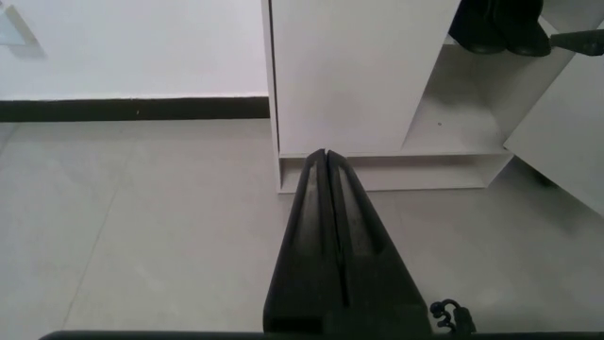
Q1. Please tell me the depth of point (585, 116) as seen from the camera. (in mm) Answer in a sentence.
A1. The distance between the lens and point (585, 116) is 504 millimetres.

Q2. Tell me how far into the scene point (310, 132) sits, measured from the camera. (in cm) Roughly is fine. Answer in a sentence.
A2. In this image, the depth of point (310, 132) is roughly 59 centimetres.

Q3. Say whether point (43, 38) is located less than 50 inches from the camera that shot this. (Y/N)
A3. Y

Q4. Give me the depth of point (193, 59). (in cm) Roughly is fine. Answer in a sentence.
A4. From the lens, point (193, 59) is about 76 centimetres away.

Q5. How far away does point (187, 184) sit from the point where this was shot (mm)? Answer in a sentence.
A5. The estimated depth of point (187, 184) from the camera is 766 millimetres.

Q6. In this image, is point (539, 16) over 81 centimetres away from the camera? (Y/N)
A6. N

